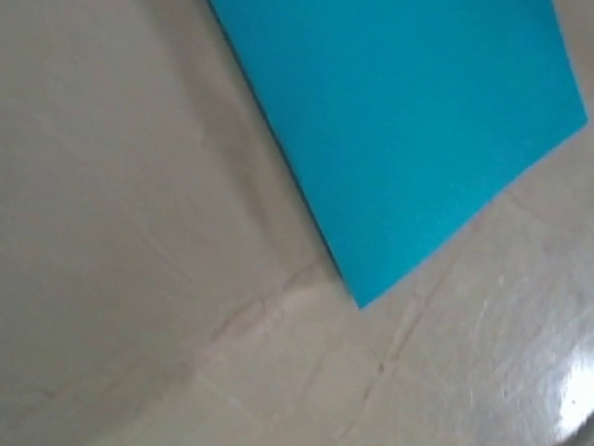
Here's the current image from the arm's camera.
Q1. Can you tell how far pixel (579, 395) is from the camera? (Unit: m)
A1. around 0.182 metres

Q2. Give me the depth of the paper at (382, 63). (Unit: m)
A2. around 0.138 metres

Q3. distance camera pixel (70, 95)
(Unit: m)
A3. around 0.108 metres

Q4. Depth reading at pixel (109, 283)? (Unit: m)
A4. around 0.112 metres

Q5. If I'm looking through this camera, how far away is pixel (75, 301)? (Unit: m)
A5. around 0.110 metres

